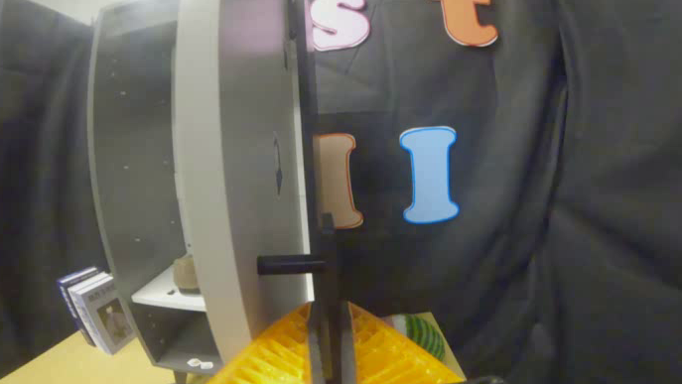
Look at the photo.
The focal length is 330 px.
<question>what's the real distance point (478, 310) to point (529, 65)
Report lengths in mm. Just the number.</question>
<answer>931</answer>
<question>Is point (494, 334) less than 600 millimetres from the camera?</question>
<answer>No</answer>
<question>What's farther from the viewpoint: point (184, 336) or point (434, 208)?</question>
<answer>point (434, 208)</answer>
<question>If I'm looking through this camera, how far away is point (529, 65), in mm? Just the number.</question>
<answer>767</answer>
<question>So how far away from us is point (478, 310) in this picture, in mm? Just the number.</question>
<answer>1015</answer>
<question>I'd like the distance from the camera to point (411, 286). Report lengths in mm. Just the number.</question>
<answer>1049</answer>
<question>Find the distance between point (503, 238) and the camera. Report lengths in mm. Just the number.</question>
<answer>932</answer>
